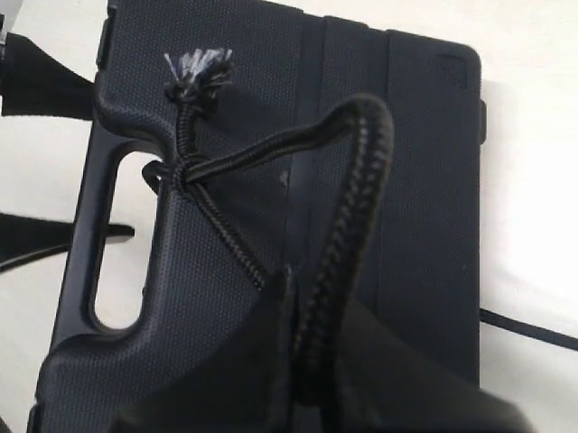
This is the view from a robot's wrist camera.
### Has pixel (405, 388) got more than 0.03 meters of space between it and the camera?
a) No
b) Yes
b

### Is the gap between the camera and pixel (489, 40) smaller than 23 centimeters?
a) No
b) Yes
a

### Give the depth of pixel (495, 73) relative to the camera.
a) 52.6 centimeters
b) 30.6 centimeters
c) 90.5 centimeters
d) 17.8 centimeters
b

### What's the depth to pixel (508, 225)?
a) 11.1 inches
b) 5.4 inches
a

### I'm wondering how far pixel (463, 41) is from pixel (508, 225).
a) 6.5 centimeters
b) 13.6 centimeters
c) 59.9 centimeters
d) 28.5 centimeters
b

